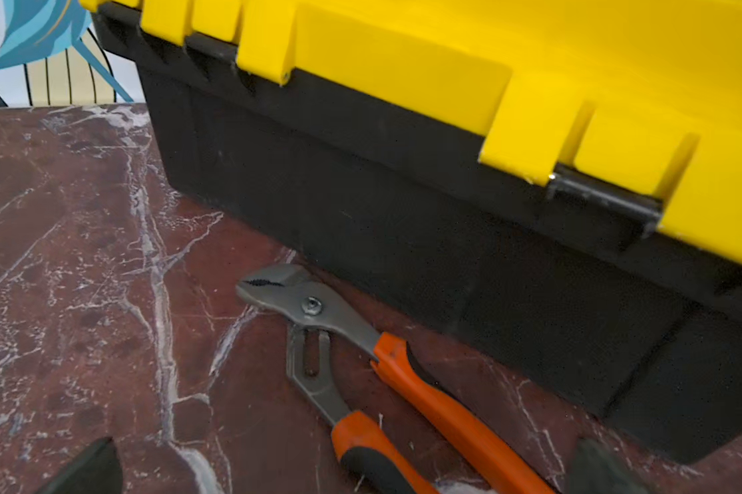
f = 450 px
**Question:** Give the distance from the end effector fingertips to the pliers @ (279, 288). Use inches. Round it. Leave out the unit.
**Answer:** 6

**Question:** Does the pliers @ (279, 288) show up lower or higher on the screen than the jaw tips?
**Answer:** higher

